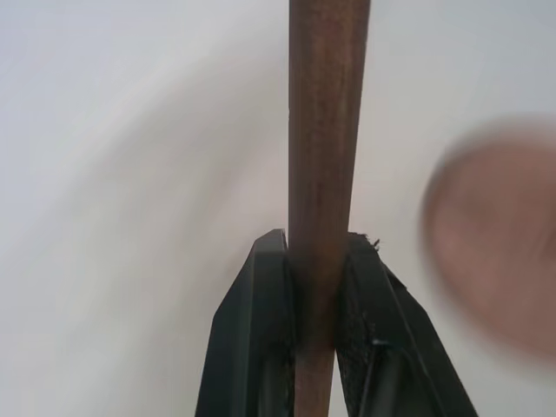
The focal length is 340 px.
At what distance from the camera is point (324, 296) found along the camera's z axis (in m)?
0.07

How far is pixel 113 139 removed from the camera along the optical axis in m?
0.21

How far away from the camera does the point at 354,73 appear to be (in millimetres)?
61

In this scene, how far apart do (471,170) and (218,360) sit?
205 mm

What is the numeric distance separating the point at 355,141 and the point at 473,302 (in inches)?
6.52

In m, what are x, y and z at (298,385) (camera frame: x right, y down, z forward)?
(0.005, 0.043, 0.085)

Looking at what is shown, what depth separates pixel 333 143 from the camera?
0.06 m

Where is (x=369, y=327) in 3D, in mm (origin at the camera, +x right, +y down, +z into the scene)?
(16, 21, 61)

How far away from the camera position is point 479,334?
0.603ft

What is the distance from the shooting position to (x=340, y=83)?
0.06 meters

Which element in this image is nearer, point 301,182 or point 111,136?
point 301,182

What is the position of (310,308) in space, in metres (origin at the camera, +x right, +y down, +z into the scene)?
(0.007, 0.022, 0.076)

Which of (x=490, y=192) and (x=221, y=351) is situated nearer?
(x=221, y=351)

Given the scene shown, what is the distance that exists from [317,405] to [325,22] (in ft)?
0.29

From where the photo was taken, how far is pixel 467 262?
0.19 meters

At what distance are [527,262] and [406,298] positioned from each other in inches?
6.87

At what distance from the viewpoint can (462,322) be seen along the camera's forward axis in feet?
0.61

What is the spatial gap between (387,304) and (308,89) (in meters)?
0.04

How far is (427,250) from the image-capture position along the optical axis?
196mm

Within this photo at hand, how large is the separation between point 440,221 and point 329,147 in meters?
0.16

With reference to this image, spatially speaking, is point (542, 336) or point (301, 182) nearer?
point (301, 182)
